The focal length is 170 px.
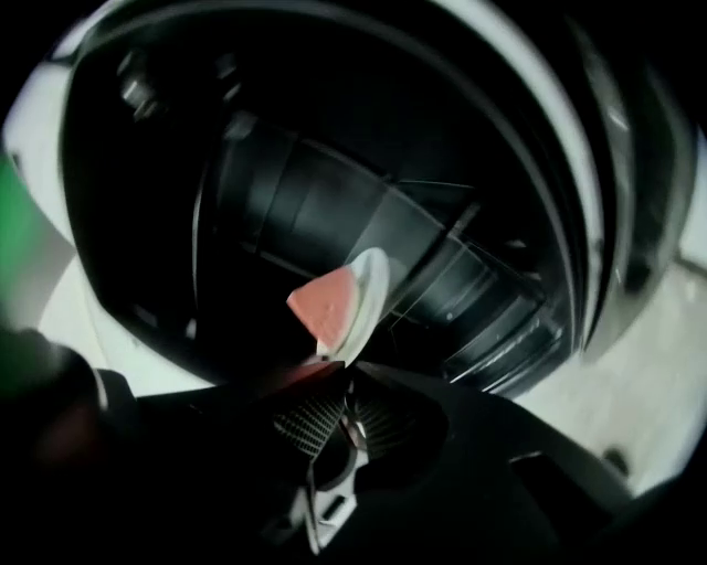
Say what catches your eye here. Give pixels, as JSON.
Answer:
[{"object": "plate", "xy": [365, 297]}, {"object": "wedge", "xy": [325, 305]}]

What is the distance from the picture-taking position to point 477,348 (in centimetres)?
43.4

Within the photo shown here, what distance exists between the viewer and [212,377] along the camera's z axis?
0.586ft
